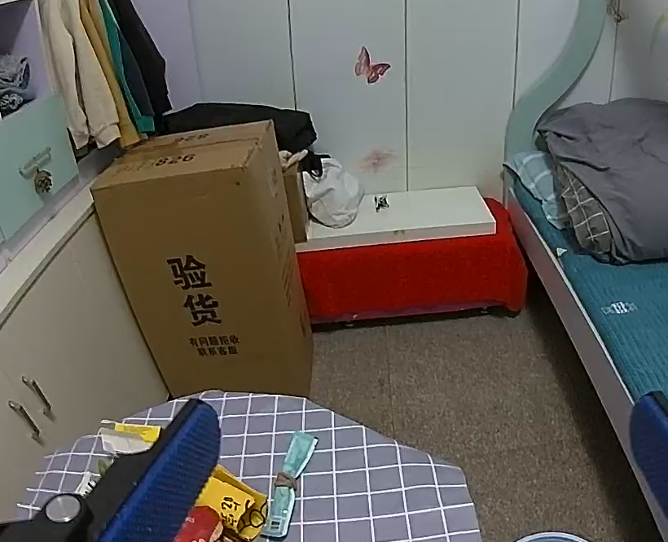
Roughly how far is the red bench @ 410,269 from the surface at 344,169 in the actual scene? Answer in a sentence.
Taking depth into account, the red bench @ 410,269 and the surface at 344,169 are 0.43 m apart.

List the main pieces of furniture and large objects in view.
Bed, red-covered bench, cardboard box, cabinets, table with checked cloth

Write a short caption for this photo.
Bedroom corner with a large cardboard box

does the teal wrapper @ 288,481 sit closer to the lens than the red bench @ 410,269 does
yes

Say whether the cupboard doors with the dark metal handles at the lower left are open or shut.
The cupboard doors are shut.

